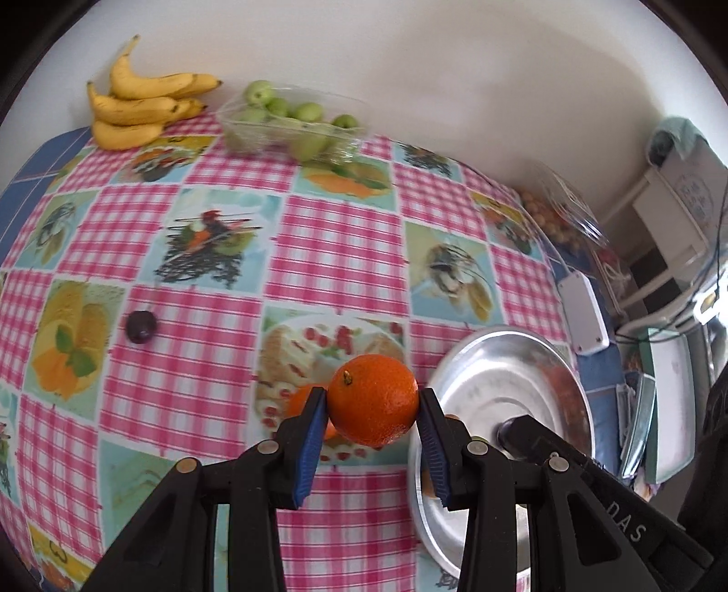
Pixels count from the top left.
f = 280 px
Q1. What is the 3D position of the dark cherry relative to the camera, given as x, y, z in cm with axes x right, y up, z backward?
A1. (-16.3, -0.1, -15.0)

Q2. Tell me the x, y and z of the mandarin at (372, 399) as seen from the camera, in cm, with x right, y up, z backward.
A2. (0.1, -3.0, -10.3)

